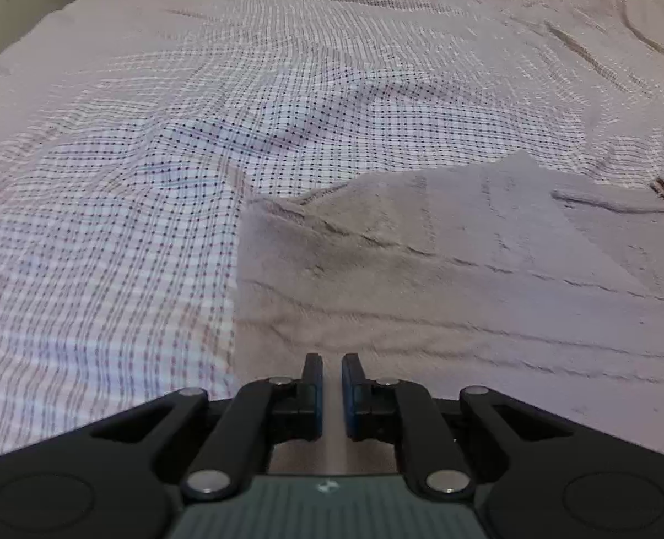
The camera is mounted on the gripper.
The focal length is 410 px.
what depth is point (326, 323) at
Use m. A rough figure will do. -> Roughly 0.19 m from the viewpoint.
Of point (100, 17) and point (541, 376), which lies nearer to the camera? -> Point (541, 376) is in front.
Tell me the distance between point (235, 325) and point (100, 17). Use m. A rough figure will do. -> Looks like 0.79 m.
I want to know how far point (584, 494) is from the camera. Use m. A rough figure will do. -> It's 0.05 m away.
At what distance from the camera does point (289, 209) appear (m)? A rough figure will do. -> About 0.24 m.
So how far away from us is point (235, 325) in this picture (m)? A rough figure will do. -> It's 0.18 m away.
